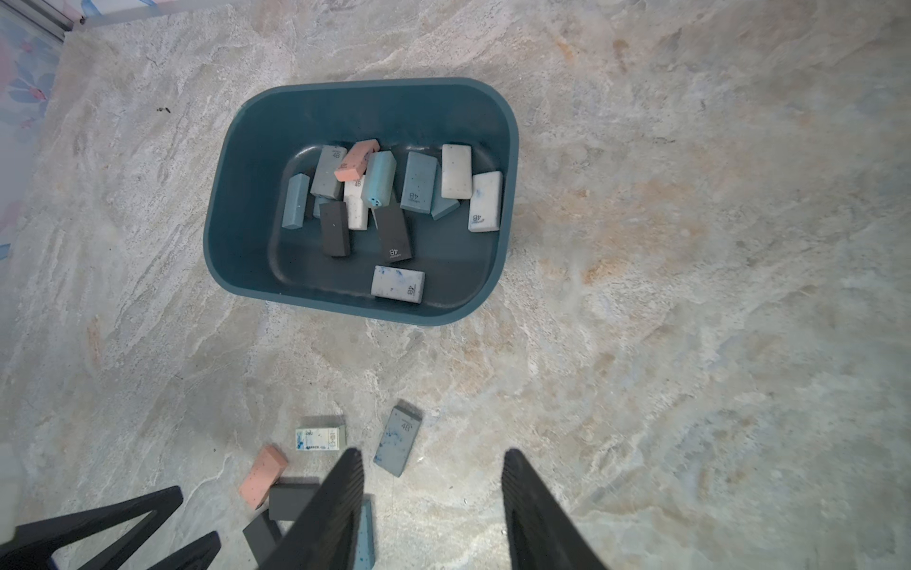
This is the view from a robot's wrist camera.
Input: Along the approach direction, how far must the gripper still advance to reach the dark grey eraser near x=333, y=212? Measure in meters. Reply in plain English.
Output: Along the gripper's pointing direction, the dark grey eraser near x=333, y=212 lies ahead of the fingertips by 0.214 meters.
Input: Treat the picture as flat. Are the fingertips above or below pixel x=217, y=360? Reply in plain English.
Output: The fingertips appear below pixel x=217, y=360 in the picture.
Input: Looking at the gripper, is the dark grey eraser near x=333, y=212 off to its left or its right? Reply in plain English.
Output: Relative to my fingers, the dark grey eraser near x=333, y=212 is on my left.
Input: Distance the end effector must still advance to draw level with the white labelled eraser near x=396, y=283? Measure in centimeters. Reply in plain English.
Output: The approach-axis offset between the TCP and the white labelled eraser near x=396, y=283 is 18.0 centimeters.
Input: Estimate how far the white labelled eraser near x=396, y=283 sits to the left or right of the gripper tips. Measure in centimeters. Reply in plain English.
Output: In the left-right direction, the white labelled eraser near x=396, y=283 is displaced from the claw by 3.5 centimeters left.
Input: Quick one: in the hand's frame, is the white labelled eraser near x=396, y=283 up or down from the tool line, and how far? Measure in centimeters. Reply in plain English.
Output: In the gripper frame, the vertical correction needed to align with the white labelled eraser near x=396, y=283 is 3.2 centimeters down.
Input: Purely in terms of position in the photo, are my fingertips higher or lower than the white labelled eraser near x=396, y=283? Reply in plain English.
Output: The fingertips are lower in the photo.
